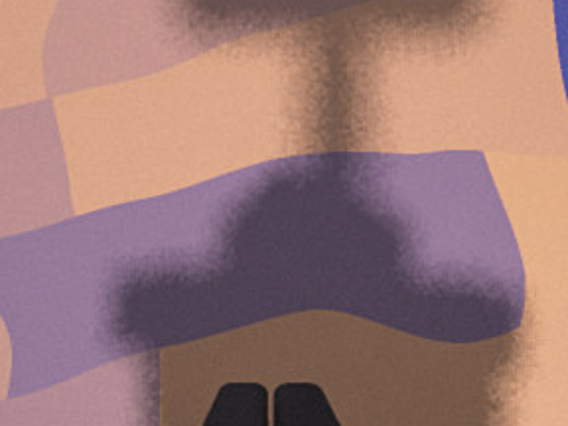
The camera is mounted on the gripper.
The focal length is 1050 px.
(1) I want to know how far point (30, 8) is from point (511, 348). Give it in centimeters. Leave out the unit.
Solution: 15.5
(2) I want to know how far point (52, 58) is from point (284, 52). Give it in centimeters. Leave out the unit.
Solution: 6.3
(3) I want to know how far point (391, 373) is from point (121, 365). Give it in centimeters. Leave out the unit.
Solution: 6.5
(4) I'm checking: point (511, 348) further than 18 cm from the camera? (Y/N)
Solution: Y.
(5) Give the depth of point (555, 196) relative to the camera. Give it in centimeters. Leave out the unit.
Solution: 25.7
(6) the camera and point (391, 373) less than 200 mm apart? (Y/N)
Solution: N.
